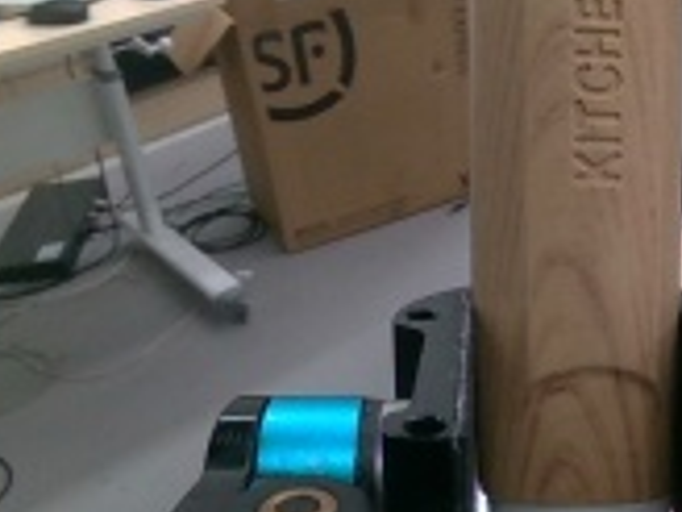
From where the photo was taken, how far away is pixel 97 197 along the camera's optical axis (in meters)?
2.392

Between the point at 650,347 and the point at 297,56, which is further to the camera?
the point at 297,56

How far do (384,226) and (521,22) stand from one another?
2.056 meters

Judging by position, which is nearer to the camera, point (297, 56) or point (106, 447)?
point (106, 447)

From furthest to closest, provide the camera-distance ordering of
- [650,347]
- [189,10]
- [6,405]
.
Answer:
1. [6,405]
2. [189,10]
3. [650,347]

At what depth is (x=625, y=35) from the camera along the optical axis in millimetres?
86

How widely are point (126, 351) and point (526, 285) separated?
1.831 metres

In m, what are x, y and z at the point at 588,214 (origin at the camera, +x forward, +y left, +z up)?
(0.083, -0.023, 0.004)

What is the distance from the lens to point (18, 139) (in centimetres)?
193.0

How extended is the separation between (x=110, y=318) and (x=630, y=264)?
1.959 meters

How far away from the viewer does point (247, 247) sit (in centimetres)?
215.2

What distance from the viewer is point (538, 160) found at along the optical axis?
3.32 inches

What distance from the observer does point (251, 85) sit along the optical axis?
1.911 m

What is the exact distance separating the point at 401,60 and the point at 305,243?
0.460 metres

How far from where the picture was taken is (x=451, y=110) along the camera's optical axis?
6.877 feet

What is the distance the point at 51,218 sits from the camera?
2289mm

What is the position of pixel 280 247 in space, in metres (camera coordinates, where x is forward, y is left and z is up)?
(2.127, 0.127, 0.016)
